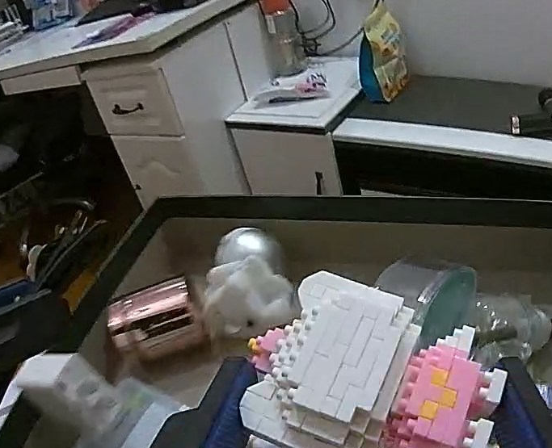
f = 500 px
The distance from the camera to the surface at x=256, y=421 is 103 mm.
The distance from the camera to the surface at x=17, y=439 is 230 mm.
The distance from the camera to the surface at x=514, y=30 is 1077 mm.
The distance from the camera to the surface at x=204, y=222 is 351 mm.
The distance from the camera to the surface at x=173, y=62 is 1102 mm.
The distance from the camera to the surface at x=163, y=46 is 1106 mm.
